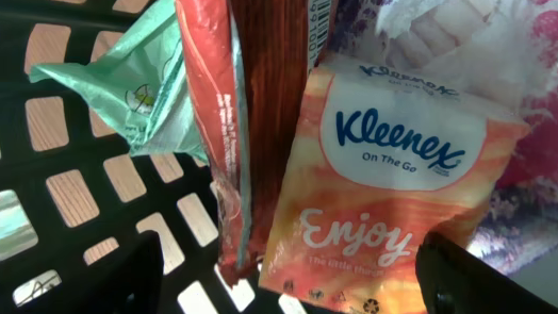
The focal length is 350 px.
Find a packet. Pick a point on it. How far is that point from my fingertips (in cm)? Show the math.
Where the fingertips would meet: pixel (283, 251), depth ≈ 9.5 cm
Packet: pixel (404, 145), depth ≈ 8.4 cm
Forward = object depth - fingertip depth = 8.4 - 9.5 = -1.1 cm
Right of the fingertips ≈ 2.9 cm
Down from the fingertips ≈ -3.0 cm
Total distance = √(forward² + right² + down²) = √((-1.1)² + 2.9² + (-3.0)²) = 4.3 cm
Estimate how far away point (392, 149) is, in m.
0.085
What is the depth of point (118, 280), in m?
0.077
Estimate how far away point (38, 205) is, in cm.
12.4
